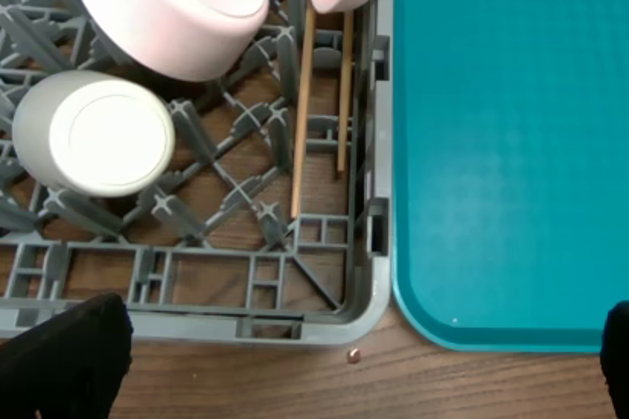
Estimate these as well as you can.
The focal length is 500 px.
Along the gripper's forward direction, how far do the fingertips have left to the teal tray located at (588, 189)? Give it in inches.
9.7 inches

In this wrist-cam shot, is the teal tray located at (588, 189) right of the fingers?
yep

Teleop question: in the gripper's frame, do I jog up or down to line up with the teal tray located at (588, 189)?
down

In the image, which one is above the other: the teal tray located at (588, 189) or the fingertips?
the teal tray located at (588, 189)

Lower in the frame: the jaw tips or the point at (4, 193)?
the jaw tips

